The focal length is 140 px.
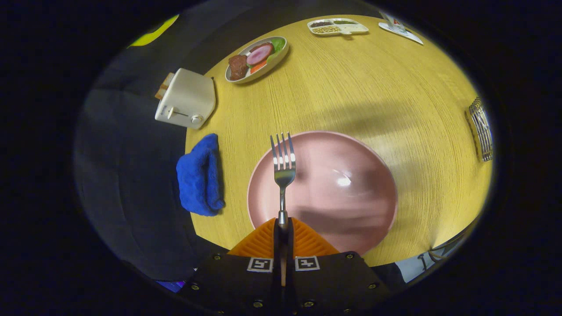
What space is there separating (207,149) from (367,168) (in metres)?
0.238

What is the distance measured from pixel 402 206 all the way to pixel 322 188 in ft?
0.322

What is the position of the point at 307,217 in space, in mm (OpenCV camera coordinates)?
(26, 72, 157)

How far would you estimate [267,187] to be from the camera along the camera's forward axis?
0.597 feet

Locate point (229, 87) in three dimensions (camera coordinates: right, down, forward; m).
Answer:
(-0.130, -0.207, 0.277)

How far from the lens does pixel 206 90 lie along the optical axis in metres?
0.272

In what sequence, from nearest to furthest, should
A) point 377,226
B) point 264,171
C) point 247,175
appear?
point 377,226 < point 264,171 < point 247,175

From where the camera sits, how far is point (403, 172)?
0.116 metres

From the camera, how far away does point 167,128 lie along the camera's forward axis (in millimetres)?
422

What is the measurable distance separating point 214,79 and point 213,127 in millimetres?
227

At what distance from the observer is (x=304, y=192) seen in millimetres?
163

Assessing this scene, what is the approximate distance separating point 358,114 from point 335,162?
0.243ft

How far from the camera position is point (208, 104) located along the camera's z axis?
268mm

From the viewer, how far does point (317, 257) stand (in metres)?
0.066

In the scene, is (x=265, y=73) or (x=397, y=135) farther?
(x=265, y=73)

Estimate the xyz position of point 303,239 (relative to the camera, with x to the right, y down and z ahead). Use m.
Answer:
(0.015, 0.068, 0.097)

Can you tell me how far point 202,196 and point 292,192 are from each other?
0.148 meters

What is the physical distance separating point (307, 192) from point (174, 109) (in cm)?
31.0

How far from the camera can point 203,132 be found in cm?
30.6

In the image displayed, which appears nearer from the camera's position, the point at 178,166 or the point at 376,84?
the point at 376,84

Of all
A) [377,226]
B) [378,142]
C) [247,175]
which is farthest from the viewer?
[247,175]

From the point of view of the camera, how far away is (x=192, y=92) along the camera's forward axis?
0.231 m

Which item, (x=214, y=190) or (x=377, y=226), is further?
(x=214, y=190)
